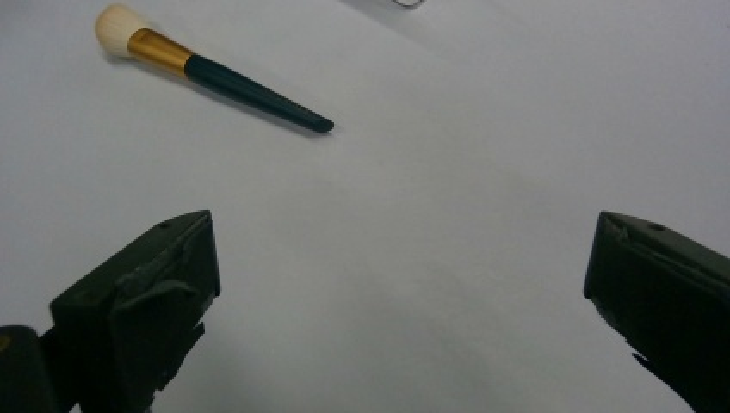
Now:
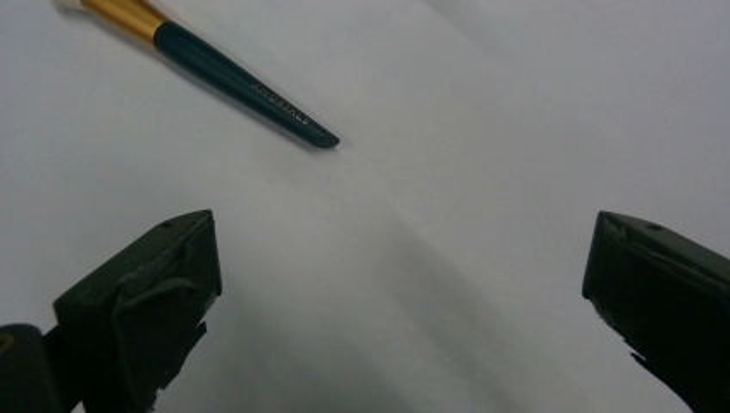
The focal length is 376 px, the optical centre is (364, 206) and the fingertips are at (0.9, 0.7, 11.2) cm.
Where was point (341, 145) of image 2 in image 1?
[336, 130]
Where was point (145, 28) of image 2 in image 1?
[177, 61]
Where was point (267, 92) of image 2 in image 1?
[274, 94]
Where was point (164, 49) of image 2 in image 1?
[192, 73]
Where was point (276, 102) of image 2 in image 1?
[281, 100]
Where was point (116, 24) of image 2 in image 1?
[154, 62]
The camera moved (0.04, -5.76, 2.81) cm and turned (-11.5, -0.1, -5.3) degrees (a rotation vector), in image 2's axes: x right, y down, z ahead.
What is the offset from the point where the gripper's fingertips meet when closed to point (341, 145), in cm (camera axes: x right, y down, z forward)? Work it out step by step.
Match in image 1: (336, 130)
Lens distortion: small
With the camera's turn undone = (336, 130) rotated by (11.5, 0.1, 5.3) degrees = (346, 45)
Disparity in y = 45 − 145 = -100 px
Pixels from centre = 45 − 206 = -161 px
Depth = (focal length × move down − pixels from centre × move ahead) / disparity = (376 × (-5.76) − (-161) × 2.81) / (-100) = (-2165.76 − (-452.41)) / (-100) = -1713.35 / (-100) = 17.1 cm
Right of the camera = (x − centre x) × depth / focal length = (341 − 364) × 17.1 / 376 = -1.0 cm
Down from the camera = (y − centre y) × depth / focal length = (145 − 206) × 17.1 / 376 = -2.8 cm
Offset = (right, down, depth) − fingertips = (-1.0, -2.8, 17.1) − (0.9, 0.7, 11.2) = (-1.9, -3.5, 5.9) cm
Is that point where the fingertips would close? no
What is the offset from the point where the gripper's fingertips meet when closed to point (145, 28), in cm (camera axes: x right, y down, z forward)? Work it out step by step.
Match in image 1: (177, 61)
Lens distortion: small
With the camera's turn undone = (177, 61) rotated by (11.5, 0.1, 5.3) degrees = (176, -54)
Disparity in y = -54 − 28 = -82 px
Pixels from centre = -54 − 206 = -260 px
Depth = (focal length × move down − pixels from centre × move ahead) / disparity = (376 × (-5.76) − (-260) × 2.81) / (-82) = (-2165.76 − (-730.6)) / (-82) = -1435.16 / (-82) = 17.5 cm
Right of the camera ≈ -10.3 cm
Down from the camera ≈ -8.4 cm
Offset = (right, down, depth) − fingertips = (-10.3, -8.4, 17.5) − (0.9, 0.7, 11.2) = (-11.2, -9.1, 6.3) cm
Is that point where the fingertips would close? no
